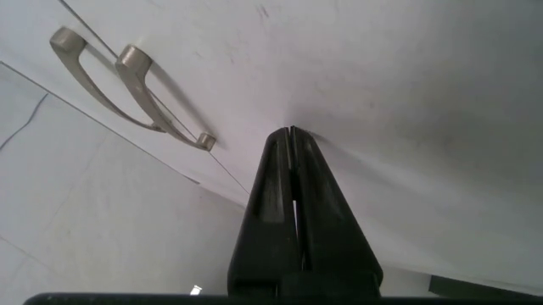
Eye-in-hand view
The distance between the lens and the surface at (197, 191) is 79.7 cm.
